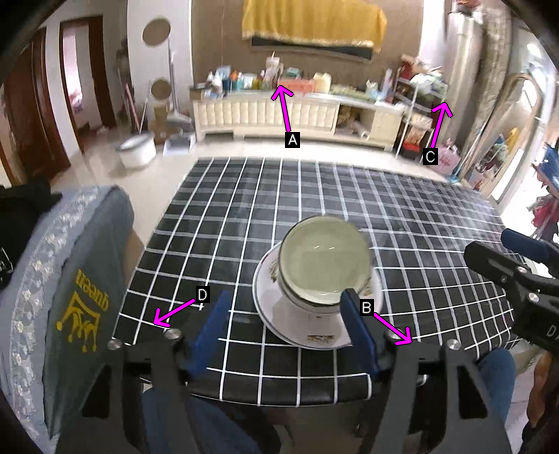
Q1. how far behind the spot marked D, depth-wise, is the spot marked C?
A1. 97.7cm.

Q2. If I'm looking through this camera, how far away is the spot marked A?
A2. 134.3cm.

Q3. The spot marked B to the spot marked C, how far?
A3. 223.6cm.

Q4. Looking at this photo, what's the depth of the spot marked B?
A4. 6.3cm.

